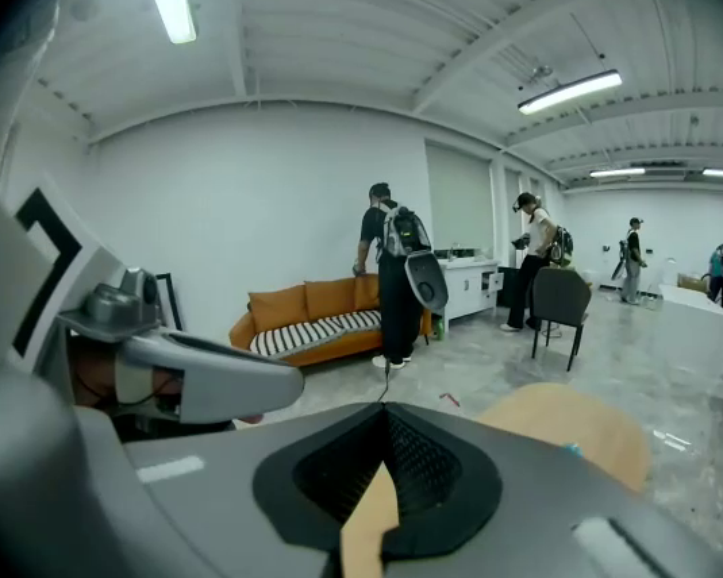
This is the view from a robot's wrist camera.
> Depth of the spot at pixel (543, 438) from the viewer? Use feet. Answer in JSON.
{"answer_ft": 1.1}
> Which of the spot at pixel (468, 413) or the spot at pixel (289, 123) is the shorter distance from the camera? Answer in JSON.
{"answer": "spot at pixel (468, 413)"}
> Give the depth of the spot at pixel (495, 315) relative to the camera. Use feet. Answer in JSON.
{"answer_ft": 8.1}
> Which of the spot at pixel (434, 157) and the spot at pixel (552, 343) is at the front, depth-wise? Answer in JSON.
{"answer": "spot at pixel (552, 343)"}
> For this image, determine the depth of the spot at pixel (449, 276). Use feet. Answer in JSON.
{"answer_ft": 6.7}
